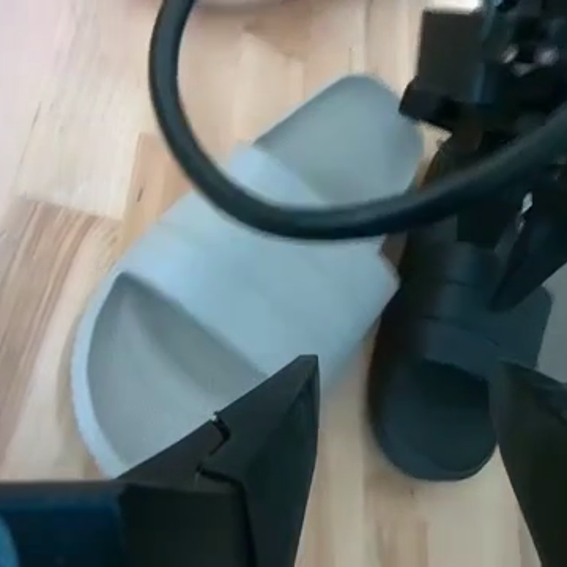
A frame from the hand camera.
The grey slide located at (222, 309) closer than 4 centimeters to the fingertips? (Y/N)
N
